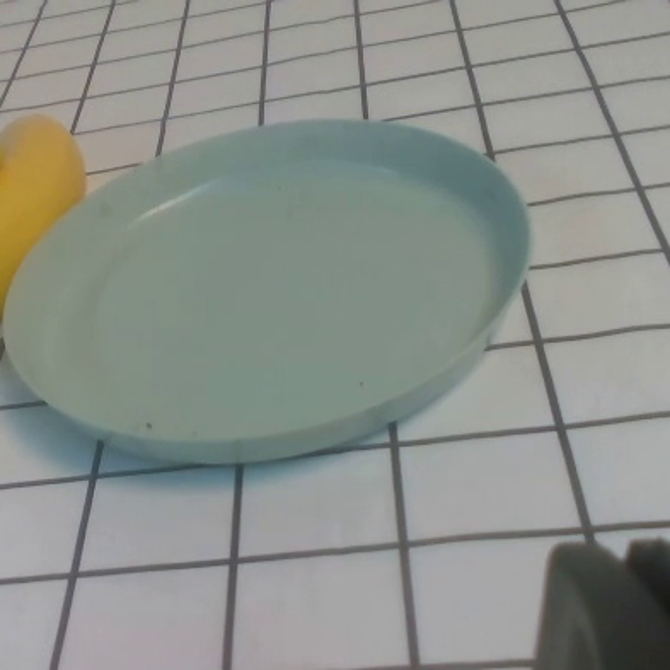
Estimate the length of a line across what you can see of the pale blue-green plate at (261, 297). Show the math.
Actual span ≈ 18.3 cm
Opposite edges: (9, 350), (528, 235)
Apparent span = sqrt((528 - 9)^2 + (350 - 235)^2) = 532 px
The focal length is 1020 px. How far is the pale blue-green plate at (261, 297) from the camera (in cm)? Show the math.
Distance from the camera = focal length * actual span / apparent span = 1020 * 18.3 / 532 = 35.1 cm
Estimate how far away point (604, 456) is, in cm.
29.6
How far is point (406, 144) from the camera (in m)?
0.408
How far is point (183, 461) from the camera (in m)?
0.318
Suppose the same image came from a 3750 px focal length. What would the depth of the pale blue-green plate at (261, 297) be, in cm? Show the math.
Distance from the camera = focal length * actual span / apparent span = 3750 * 18.3 / 532 = 129.0 cm
